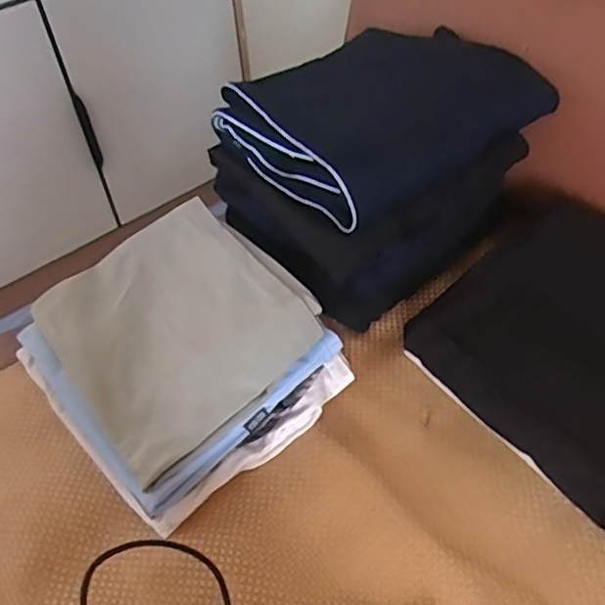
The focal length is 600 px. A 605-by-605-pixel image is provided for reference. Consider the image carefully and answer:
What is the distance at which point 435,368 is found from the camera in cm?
53.7

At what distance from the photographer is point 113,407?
1.798 ft

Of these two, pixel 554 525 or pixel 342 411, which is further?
pixel 342 411

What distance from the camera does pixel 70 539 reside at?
514mm

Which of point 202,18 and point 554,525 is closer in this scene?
point 554,525

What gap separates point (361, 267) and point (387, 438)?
164 millimetres

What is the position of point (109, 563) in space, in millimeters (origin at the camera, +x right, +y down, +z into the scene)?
(-159, 215, 493)

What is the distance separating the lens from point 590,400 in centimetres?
52.4

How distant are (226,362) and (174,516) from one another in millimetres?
139

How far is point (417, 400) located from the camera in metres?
0.587

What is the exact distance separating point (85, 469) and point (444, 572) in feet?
1.078

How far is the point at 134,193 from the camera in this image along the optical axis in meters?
1.490

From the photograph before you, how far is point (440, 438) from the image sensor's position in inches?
22.21

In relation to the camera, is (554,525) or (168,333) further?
(168,333)

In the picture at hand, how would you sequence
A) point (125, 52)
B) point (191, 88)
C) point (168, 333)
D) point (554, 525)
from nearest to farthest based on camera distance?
point (554, 525)
point (168, 333)
point (125, 52)
point (191, 88)

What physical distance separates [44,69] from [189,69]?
315mm

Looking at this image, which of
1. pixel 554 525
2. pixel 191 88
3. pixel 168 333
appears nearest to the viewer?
pixel 554 525

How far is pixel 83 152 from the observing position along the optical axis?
4.411 feet

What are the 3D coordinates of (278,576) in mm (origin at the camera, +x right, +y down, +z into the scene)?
(-20, 225, 493)

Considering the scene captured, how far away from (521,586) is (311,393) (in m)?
0.236

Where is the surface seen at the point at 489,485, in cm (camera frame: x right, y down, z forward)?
(16.6, 16.2, 53.1)

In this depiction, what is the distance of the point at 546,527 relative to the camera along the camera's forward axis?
1.642 feet

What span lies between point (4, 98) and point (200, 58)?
41.5 centimetres
